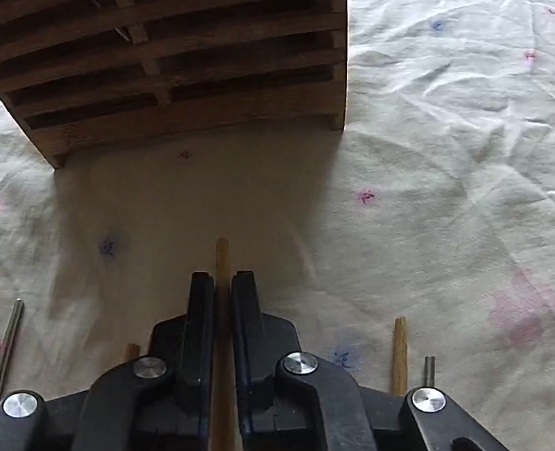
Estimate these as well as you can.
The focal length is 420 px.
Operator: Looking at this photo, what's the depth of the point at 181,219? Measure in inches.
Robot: About 6.2 in.
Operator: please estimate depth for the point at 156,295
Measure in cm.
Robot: About 14.3 cm.
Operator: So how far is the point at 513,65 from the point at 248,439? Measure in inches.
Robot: About 8.4 in.
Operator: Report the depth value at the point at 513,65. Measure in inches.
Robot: About 7.3 in.
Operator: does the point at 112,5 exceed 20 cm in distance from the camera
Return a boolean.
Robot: False
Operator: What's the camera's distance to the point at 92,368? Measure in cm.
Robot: About 13.0 cm.
